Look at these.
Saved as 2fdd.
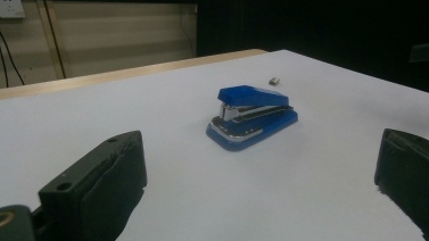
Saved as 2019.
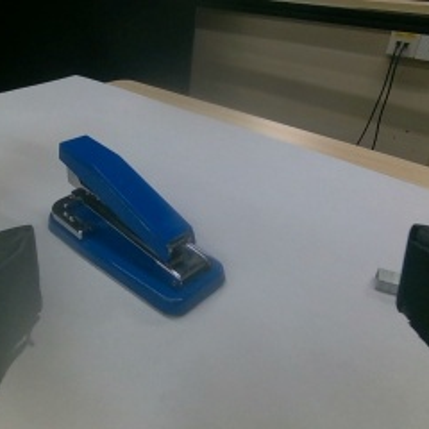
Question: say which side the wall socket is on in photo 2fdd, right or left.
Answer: left

